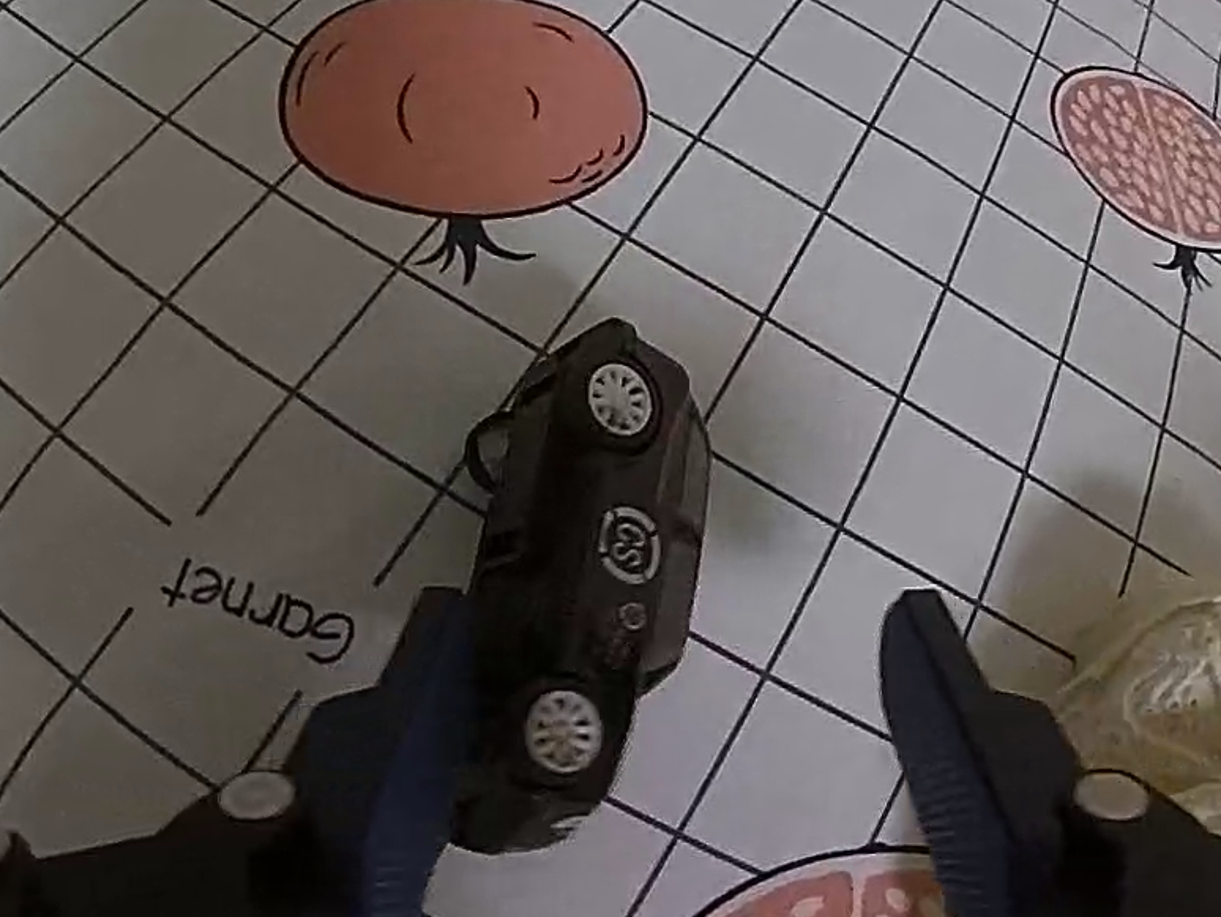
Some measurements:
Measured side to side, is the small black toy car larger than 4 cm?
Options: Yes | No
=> No
